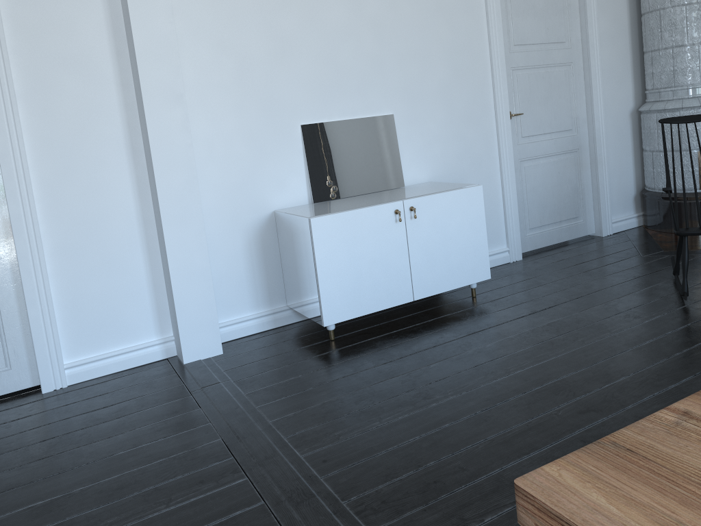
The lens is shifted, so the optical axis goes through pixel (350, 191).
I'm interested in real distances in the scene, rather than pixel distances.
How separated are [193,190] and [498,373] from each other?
1.85m

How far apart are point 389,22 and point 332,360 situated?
7.41 ft

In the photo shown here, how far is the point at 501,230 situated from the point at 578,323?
1436mm

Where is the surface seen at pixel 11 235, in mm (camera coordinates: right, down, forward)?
(-1766, 234, 3145)

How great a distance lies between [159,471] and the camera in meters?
2.29

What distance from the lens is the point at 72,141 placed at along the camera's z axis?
321cm

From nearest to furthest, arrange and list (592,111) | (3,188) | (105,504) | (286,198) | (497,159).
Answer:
(105,504), (3,188), (286,198), (497,159), (592,111)

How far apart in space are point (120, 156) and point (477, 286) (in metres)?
2.45

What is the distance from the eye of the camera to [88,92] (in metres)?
3.24

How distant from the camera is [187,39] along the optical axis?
3.47m

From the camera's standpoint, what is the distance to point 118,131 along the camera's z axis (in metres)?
3.32

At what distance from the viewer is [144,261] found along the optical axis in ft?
11.2

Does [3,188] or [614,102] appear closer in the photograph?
[3,188]

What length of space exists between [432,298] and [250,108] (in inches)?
67.4

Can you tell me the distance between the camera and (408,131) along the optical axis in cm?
420

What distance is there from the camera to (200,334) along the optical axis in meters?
3.38

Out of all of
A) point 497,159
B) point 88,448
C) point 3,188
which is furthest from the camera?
point 497,159

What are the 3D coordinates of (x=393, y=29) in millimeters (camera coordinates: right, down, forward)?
(291, -1103, 4106)

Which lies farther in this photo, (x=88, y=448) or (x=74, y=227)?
(x=74, y=227)

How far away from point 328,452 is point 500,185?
2838 millimetres

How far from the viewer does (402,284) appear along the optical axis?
3.57 metres

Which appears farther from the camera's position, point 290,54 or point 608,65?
point 608,65

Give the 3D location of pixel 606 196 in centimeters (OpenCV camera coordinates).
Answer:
(219, 5, 514)
